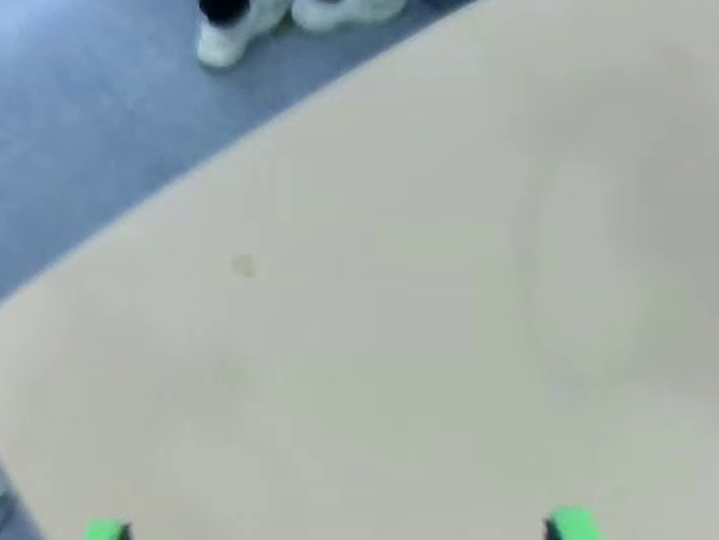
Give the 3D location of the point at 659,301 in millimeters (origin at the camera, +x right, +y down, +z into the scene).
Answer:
(263, 24, 605)

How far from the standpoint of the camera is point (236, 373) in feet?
1.860

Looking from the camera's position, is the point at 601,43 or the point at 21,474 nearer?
the point at 21,474

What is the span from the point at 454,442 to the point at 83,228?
1271mm

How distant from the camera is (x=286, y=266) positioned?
1.974 feet

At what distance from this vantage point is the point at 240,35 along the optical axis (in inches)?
66.73

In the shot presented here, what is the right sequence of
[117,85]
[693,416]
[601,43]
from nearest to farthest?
1. [693,416]
2. [601,43]
3. [117,85]

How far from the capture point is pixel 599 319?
23.46 inches

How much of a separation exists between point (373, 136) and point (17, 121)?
1.387 meters

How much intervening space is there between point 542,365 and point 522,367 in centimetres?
1.7

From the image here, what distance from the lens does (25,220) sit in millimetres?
1592

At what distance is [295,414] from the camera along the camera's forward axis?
557mm

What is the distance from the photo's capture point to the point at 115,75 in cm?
175.0

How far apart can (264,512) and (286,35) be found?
1.505 m

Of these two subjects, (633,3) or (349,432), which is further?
(633,3)

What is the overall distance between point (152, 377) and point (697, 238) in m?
0.498

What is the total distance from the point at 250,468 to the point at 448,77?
40.1cm

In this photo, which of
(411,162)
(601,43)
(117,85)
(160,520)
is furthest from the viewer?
(117,85)

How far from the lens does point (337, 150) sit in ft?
2.119

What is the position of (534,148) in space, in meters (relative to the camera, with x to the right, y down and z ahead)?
(0.161, -0.113, 0.655)

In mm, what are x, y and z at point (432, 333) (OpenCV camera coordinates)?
(59, 51, 585)

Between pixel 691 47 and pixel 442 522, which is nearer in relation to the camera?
pixel 442 522

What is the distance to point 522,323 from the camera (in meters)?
0.591
